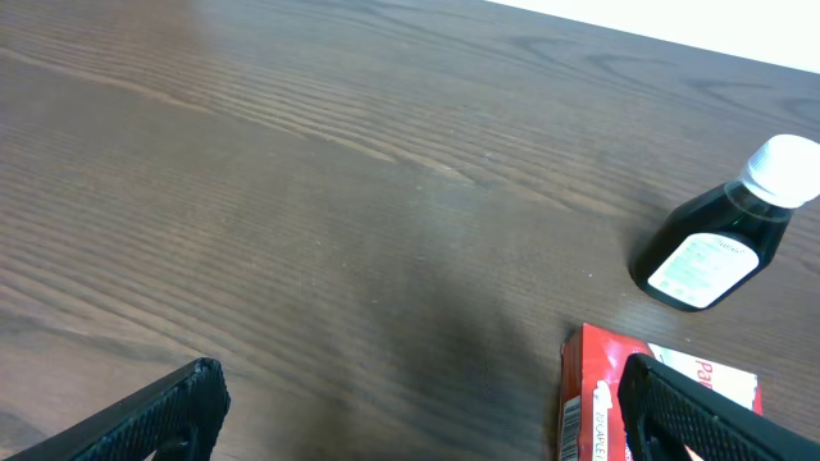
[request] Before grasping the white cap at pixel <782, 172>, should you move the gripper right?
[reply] Yep.
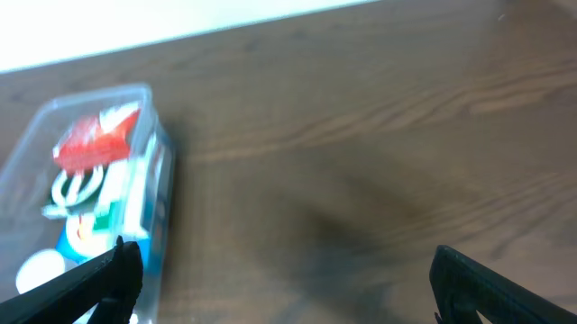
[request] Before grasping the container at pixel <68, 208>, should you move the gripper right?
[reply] Nope.
